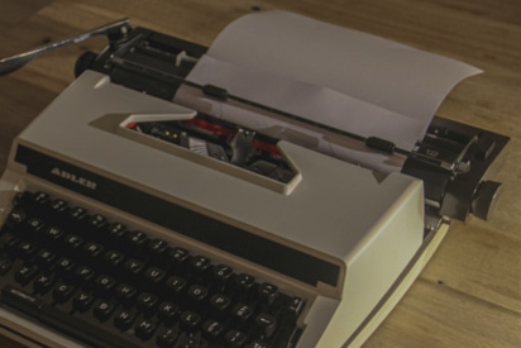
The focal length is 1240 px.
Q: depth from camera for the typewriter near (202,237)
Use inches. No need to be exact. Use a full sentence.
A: Measured from the camera, the typewriter near (202,237) is 37 inches away.
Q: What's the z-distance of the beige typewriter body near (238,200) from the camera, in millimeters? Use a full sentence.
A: From the viewpoint of this photo, the beige typewriter body near (238,200) is 945 millimeters away.
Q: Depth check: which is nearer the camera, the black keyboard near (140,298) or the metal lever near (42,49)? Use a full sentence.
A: Between the black keyboard near (140,298) and the metal lever near (42,49), the one that comes first in depth is the black keyboard.
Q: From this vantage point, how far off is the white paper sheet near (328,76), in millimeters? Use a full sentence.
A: Seen from the camera, the white paper sheet near (328,76) lies at a depth of 1039 millimeters.
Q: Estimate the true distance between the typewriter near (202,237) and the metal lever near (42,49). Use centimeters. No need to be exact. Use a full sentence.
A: The distance of the typewriter near (202,237) from the metal lever near (42,49) is about 25 centimeters.
